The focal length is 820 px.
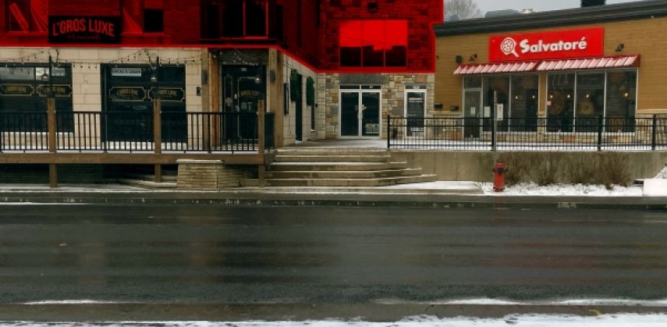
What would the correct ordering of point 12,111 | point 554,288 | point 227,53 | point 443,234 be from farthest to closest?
point 227,53
point 12,111
point 443,234
point 554,288

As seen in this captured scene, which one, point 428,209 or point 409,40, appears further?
point 409,40

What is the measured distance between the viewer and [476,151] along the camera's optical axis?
23225 mm

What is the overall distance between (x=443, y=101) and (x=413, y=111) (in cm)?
247

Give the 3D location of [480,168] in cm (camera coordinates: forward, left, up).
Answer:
(2303, -412, -14)

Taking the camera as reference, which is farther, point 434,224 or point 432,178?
point 432,178

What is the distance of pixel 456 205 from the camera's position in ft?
60.7

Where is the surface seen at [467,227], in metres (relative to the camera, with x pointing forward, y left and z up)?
(14.28, -2.34, -1.12)

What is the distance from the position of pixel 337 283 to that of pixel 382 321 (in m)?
1.93

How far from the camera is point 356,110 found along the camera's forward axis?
114ft

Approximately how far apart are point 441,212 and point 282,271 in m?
7.74

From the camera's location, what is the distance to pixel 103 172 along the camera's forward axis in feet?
71.9

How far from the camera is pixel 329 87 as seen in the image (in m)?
34.7

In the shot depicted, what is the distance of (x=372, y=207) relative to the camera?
17780 millimetres

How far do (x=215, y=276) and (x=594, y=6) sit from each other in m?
25.7

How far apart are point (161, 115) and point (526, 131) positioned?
37.6ft

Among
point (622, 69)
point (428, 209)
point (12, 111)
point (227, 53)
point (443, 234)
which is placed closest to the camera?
point (443, 234)

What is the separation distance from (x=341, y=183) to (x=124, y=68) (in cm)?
873

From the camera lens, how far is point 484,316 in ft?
23.9

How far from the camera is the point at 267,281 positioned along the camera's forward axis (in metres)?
9.13

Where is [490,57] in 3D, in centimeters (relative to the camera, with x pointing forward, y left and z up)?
(3456, -657, 443)

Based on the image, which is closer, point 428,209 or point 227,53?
point 428,209

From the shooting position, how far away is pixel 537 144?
80.3 feet
